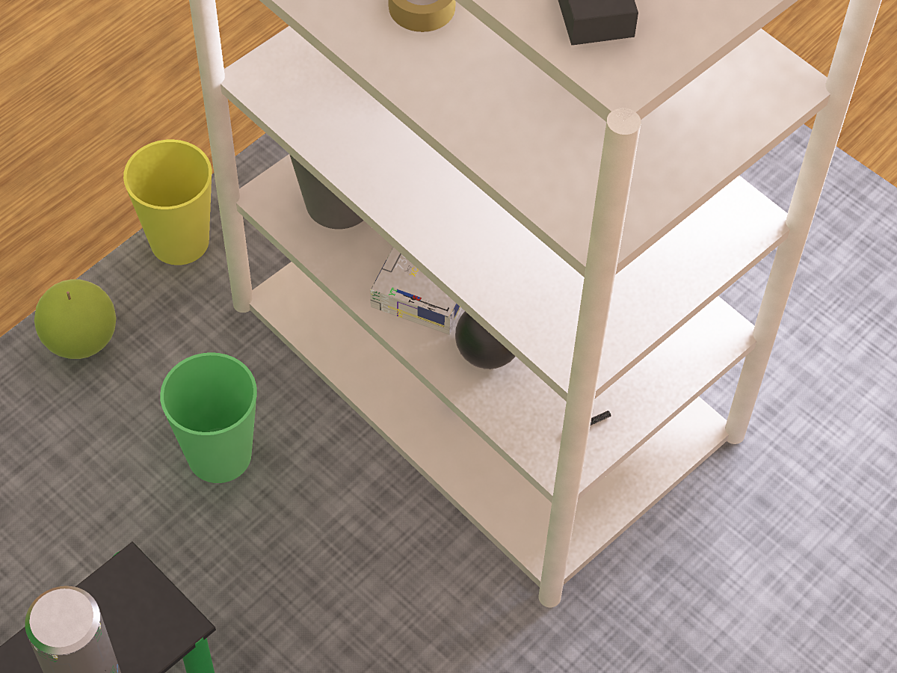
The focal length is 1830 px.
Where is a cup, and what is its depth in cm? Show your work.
Position in the image: (172, 185)
Endpoints: (167, 140), (167, 263)
Size in pixels = 263 - 140 = 123 px
Actual size: about 12.4 cm
Distance = focal length * actual size / size in pixels = 1830 * 12.4 / 123 = 184.5 cm
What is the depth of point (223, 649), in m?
1.591
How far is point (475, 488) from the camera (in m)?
1.667
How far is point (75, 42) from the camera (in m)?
2.755
